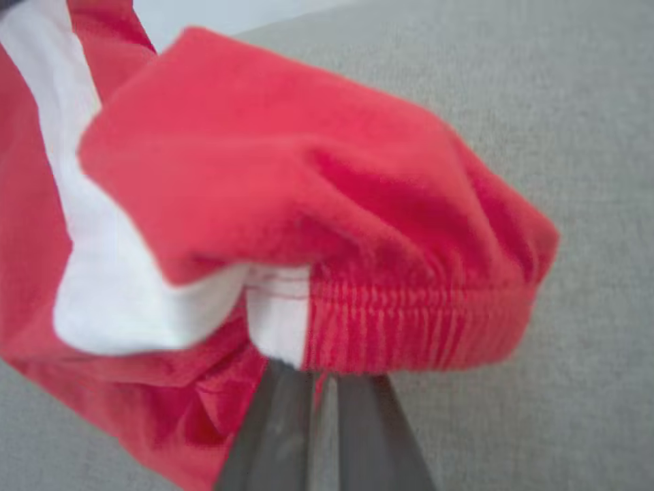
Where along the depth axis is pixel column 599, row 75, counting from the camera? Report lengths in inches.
around 5.6 in
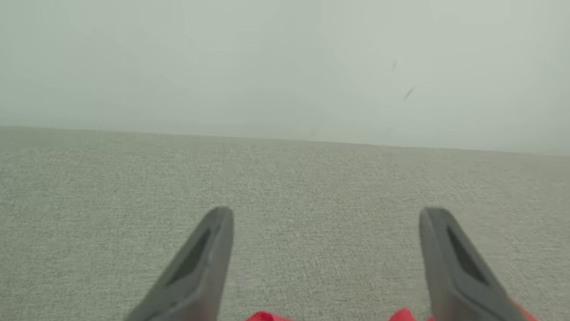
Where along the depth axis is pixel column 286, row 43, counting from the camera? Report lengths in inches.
around 21.6 in
